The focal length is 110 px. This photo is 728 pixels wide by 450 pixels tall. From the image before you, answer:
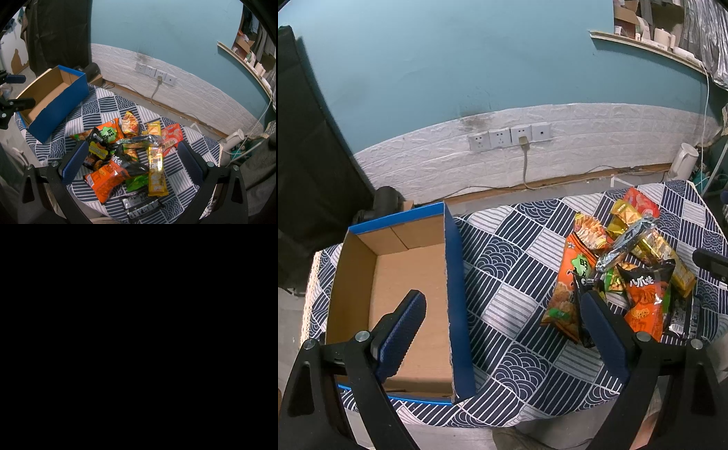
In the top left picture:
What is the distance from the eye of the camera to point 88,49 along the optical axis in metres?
0.837

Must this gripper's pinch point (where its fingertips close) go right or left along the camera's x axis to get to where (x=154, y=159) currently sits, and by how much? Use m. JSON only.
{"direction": "right", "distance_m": 0.053}

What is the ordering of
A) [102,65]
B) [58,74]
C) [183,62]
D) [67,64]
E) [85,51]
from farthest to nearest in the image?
[102,65], [85,51], [67,64], [183,62], [58,74]

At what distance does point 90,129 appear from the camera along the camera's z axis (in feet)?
1.114

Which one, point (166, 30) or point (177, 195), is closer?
point (177, 195)

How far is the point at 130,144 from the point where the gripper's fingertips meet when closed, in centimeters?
17.1

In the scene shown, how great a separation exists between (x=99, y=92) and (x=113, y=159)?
0.319 meters

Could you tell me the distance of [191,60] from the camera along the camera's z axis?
586mm

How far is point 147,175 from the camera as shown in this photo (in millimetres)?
248

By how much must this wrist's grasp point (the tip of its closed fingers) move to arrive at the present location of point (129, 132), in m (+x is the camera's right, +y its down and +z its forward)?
(-0.014, 0.025, 0.178)

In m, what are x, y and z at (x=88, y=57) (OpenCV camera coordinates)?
(-0.448, -0.537, 0.894)

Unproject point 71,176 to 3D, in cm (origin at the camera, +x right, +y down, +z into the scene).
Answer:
(-5.0, 5.2, 6.2)

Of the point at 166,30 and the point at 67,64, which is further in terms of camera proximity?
the point at 67,64

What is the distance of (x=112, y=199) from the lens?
21.3cm

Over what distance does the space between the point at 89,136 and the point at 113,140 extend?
8.0 centimetres

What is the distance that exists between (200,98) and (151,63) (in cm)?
48.3

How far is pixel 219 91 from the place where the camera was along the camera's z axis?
603 millimetres

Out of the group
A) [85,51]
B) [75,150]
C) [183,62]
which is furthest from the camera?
[85,51]

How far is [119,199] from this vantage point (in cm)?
20.5

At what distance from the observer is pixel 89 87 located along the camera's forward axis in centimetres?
46.7

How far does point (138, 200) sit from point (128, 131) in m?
0.207

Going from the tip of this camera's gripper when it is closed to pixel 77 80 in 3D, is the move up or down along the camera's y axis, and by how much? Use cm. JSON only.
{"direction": "up", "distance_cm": 14.9}

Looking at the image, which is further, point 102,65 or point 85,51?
point 102,65

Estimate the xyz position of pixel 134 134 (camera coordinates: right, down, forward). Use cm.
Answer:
(0.3, 6.9, 31.8)

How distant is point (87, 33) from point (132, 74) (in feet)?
1.902

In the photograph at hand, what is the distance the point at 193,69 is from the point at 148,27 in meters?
0.418

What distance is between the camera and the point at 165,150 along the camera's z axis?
32.4cm
